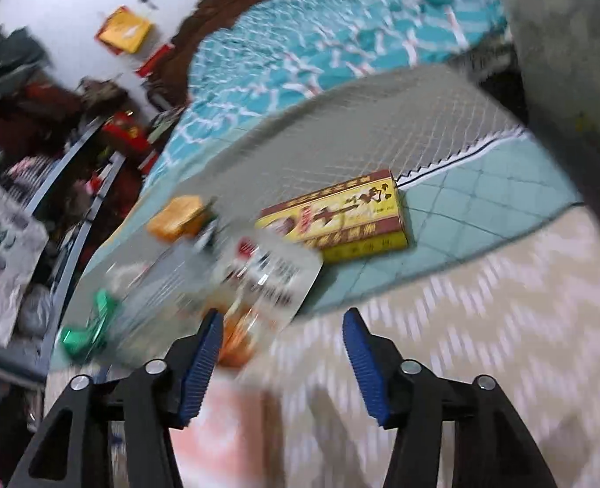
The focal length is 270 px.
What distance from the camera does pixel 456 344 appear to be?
0.124 m

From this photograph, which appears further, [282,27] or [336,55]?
[282,27]

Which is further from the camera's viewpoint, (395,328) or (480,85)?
(480,85)

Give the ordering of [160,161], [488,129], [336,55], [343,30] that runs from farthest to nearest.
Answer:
1. [160,161]
2. [343,30]
3. [336,55]
4. [488,129]

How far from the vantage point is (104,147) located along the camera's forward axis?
1.661 metres

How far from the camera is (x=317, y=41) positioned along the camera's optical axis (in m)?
0.584

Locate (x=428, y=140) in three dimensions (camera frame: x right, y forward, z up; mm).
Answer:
(119, 215, 95)

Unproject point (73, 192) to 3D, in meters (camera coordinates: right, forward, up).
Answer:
(-1.416, 1.238, 0.340)

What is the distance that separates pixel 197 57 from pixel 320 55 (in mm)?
1576

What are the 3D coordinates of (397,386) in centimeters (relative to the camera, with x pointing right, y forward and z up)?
(3.0, 7.0, -4.3)

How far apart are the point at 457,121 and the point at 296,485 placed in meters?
0.315

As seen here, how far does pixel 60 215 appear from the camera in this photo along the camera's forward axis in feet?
3.704

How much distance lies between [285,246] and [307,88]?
0.326m

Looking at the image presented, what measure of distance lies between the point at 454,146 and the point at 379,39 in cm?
39.0

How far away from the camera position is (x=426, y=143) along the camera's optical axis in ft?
0.704

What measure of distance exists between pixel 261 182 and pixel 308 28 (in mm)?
911

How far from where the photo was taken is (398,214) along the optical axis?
16.6 centimetres

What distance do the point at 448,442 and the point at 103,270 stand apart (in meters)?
0.703

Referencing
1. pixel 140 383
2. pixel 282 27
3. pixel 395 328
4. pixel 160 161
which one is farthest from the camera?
pixel 282 27

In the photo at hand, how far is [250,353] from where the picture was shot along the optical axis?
19.1cm

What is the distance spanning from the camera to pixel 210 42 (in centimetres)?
148.0

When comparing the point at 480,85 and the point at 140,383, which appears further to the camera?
the point at 480,85

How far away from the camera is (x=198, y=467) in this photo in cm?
11.4
